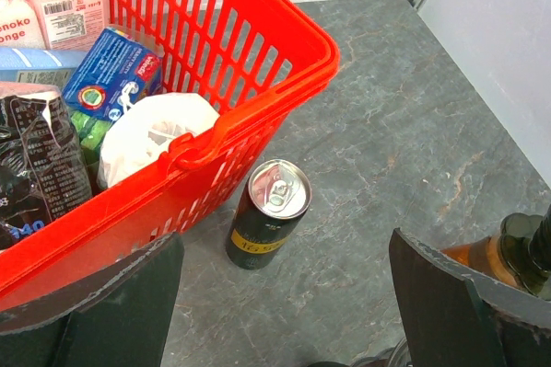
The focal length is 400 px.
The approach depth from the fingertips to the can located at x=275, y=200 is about 12 centimeters.
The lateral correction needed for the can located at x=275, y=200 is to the left.
